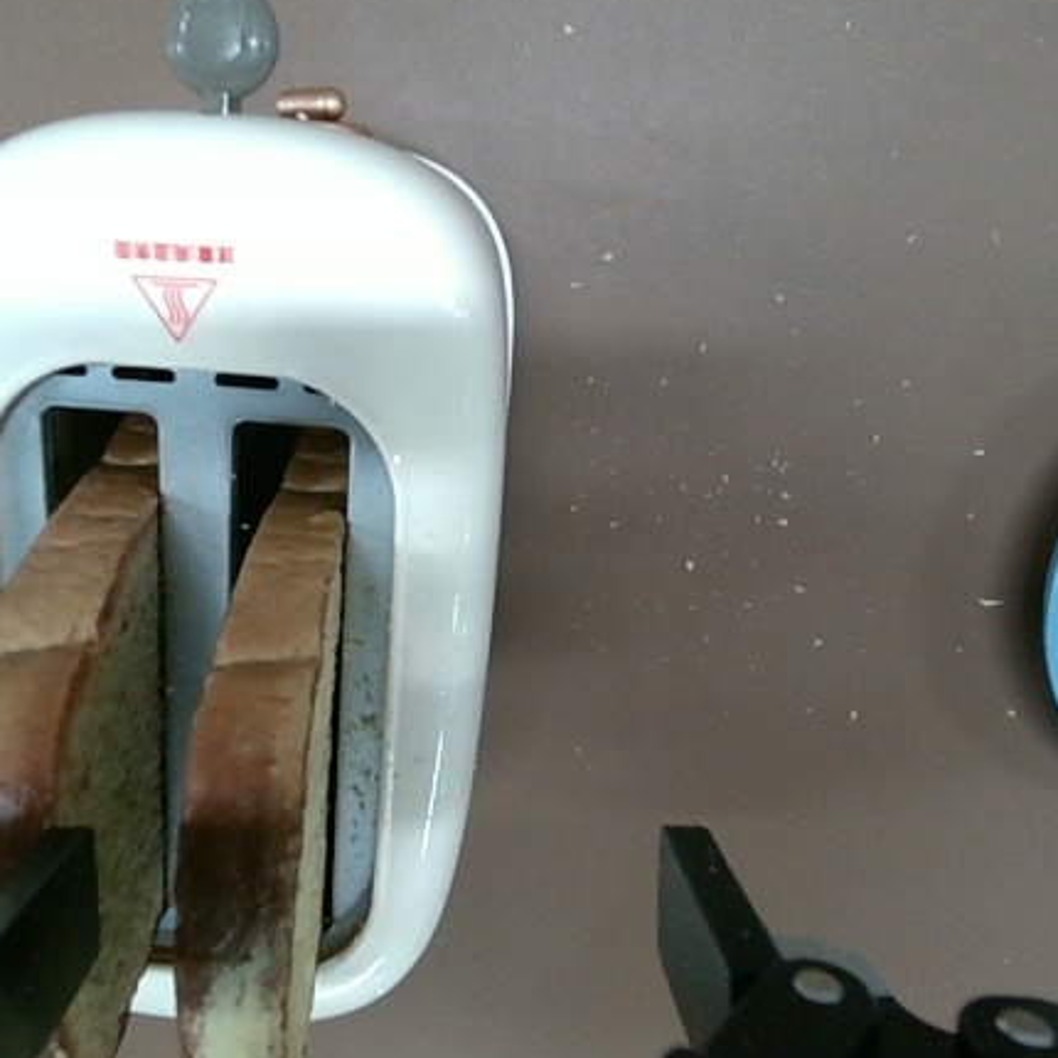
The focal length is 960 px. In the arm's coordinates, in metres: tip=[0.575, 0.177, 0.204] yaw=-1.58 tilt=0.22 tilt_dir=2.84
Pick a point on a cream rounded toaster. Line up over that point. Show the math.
Cream rounded toaster: at (225, 254)
Going straight down, the gripper lands at: (408, 700)
Error right in the image ≈ -0.033 m
Error up in the image ≈ 0.097 m
Image right, in the arm's axes = (cos(yaw), sin(yaw)) = (cos(-1.58), sin(-1.58)) = (-0.009, -1.000)
Image up, in the arm's axes = (-sin(yaw), cos(yaw)) = (1.000, -0.009)
Move = error right × image right + error up × image up = -0.033 × (-0.009, -1.000) + 0.097 × (1.000, -0.009) = (0.097, 0.032) m
Target = tip + move = (0.575, 0.177) + (0.097, 0.032) = (0.672, 0.209) m
Distance to move = √(0.097² + 0.032²) = 0.102 m
Lined up to begin with (within 0.02 m)? 0.102 ≥ 0.02, so no
